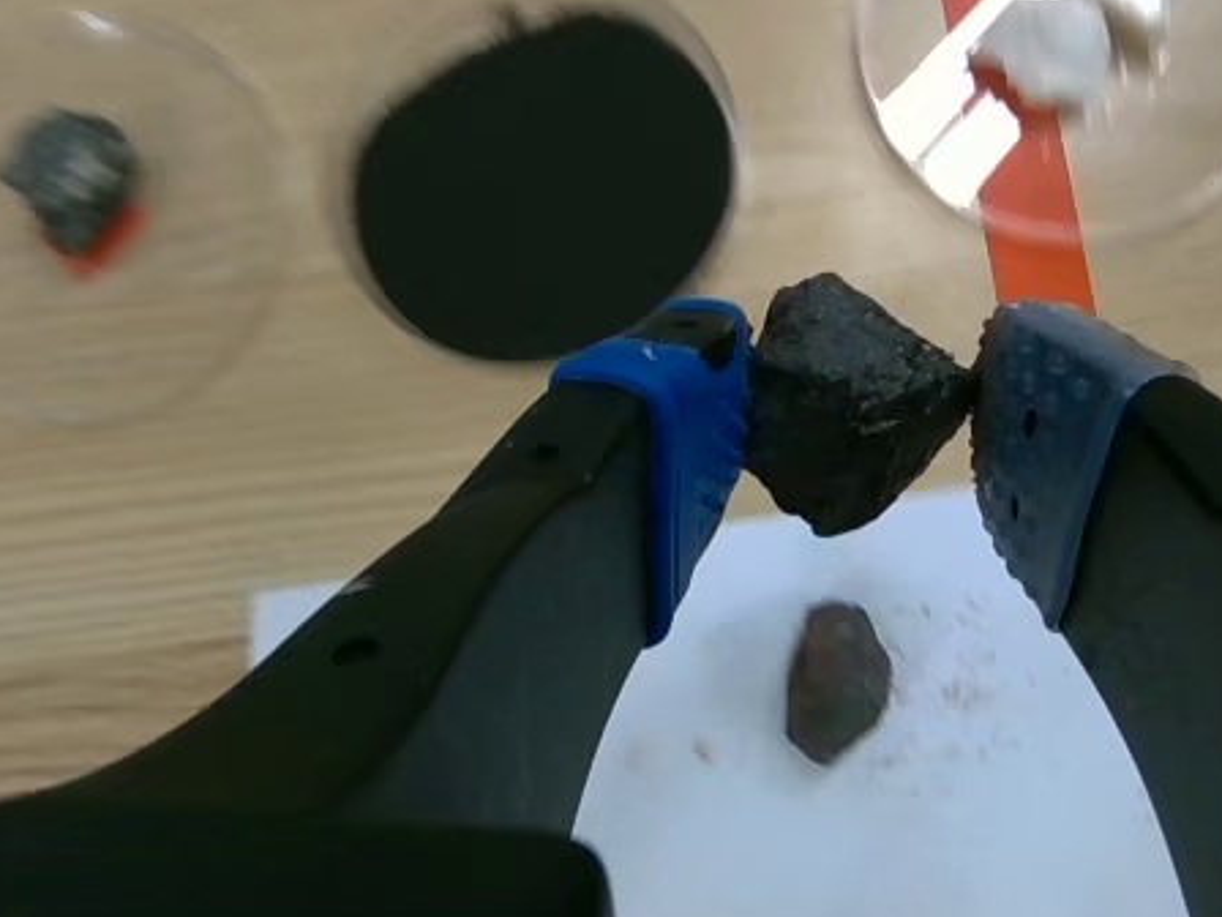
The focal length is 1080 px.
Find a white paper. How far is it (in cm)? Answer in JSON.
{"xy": [1144, 863], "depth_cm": 20.6}
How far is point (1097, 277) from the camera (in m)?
0.225
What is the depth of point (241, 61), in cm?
23.9
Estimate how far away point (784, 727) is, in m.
0.212
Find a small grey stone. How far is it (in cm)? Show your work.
Position in the image: (75, 173)
Edges: (31, 210), (124, 134)
Size in the image = √((124 − 31)² + (210 − 134)²) = 120 px
Real size ≈ 2.4 cm
Depth = focal length × real size ÷ size in the image = 1080 × 2.4 ÷ 120 = 21.6 cm
